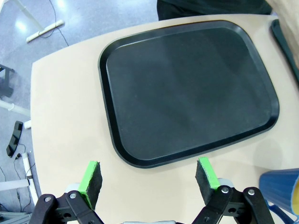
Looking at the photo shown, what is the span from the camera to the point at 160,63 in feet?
1.092

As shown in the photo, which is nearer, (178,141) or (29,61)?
(178,141)

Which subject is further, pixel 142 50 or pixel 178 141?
pixel 142 50

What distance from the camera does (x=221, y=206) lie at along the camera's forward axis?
8.0 centimetres

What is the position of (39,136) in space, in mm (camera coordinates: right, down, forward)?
(-236, 51, 317)

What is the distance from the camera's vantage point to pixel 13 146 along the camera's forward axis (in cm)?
116.8

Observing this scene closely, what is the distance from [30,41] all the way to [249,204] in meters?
2.172

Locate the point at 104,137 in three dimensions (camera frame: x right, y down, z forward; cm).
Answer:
(-8.3, 4.6, 30.9)

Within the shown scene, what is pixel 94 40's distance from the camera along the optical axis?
0.361 metres

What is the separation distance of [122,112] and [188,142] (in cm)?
13.0

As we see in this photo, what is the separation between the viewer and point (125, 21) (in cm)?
143.5

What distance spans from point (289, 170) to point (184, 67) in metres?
0.273

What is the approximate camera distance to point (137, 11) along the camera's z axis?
1458mm

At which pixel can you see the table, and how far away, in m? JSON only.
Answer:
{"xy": [63, 142], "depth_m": 0.311}

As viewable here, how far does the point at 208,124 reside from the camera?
0.300 m

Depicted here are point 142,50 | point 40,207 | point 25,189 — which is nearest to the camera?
point 40,207

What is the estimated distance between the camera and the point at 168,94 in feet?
1.041

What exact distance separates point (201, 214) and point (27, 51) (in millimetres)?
2082
